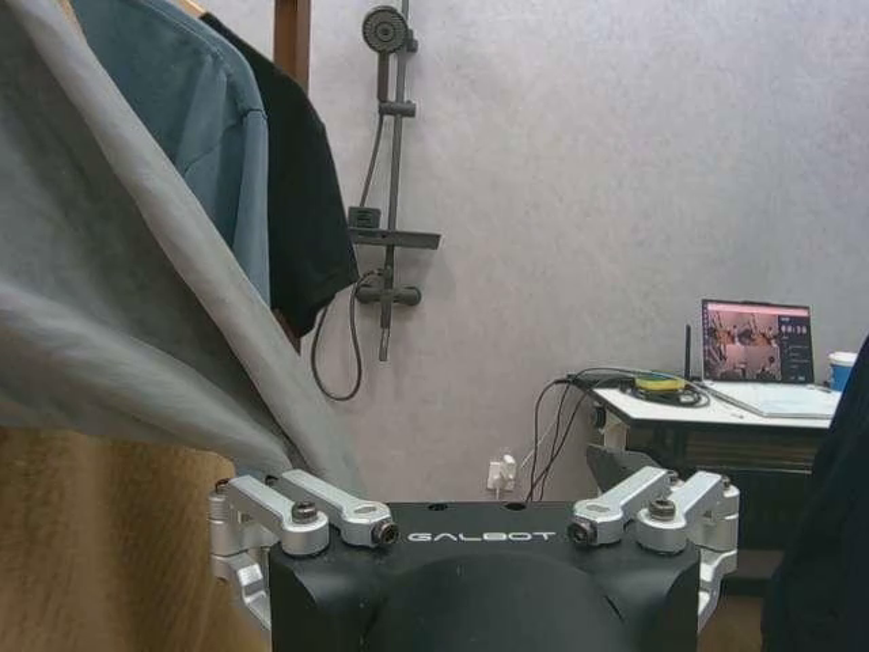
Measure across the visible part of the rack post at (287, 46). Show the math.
Physical size ≈ 5.1 cm
Opposite edges: (273, 46), (310, 46)
Size in pixels = 310 - 273 = 37 px
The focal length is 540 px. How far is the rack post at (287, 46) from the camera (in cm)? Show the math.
Distance = focal length × physical size / size in pixels = 540 × 5.1 / 37 = 74.4 cm
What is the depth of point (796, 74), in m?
1.562
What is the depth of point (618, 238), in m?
1.599
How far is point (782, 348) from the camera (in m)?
1.471
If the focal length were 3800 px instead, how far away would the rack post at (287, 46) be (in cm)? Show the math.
Distance = focal length × physical size / size in pixels = 3800 × 5.1 / 37 = 523.8 cm
